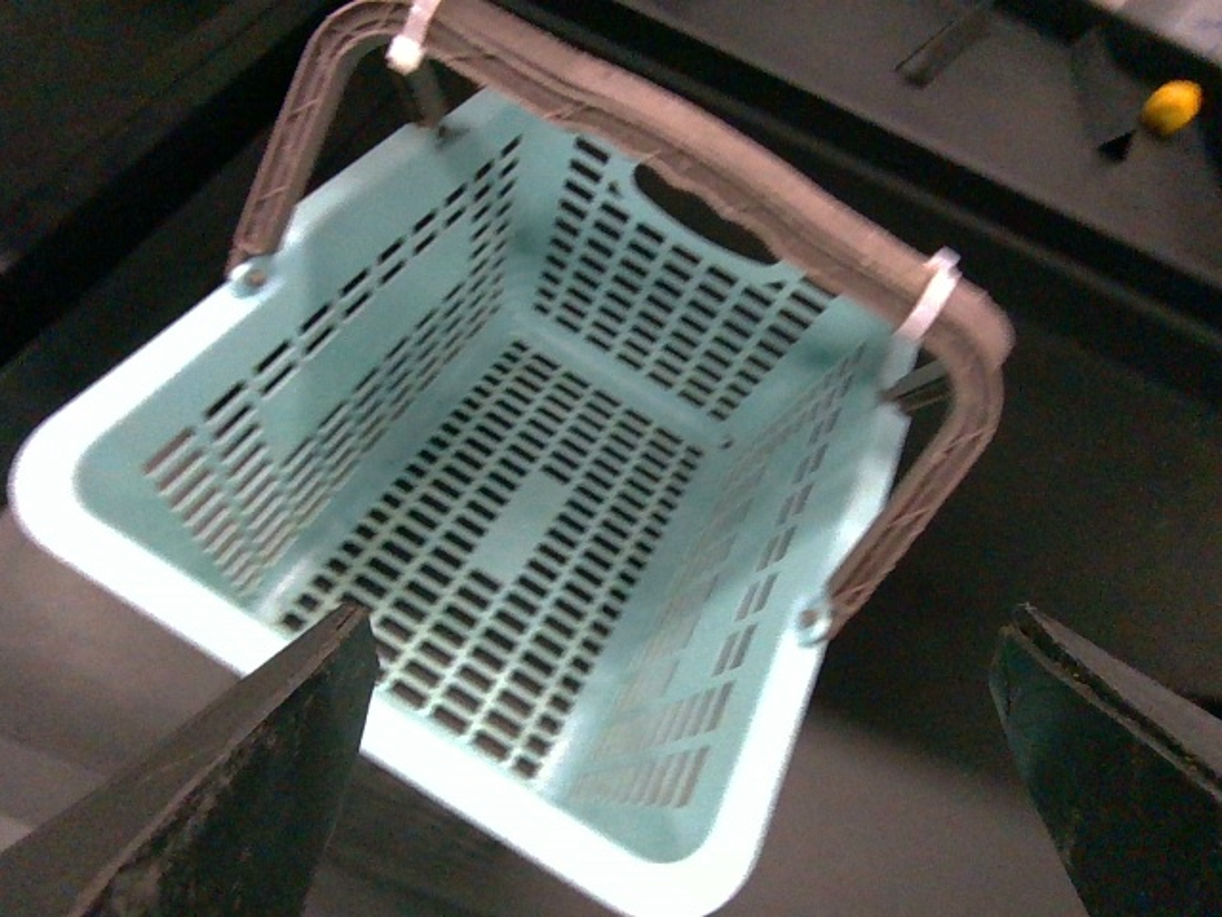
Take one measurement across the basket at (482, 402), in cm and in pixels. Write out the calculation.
Real span ~ 27.8 cm
Opposite edges: (238, 241), (835, 629)
Apparent span = sqrt((835 - 238)**2 + (629 - 241)**2) = 712 px
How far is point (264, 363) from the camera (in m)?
0.332
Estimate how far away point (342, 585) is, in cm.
44.3
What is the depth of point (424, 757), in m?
0.237
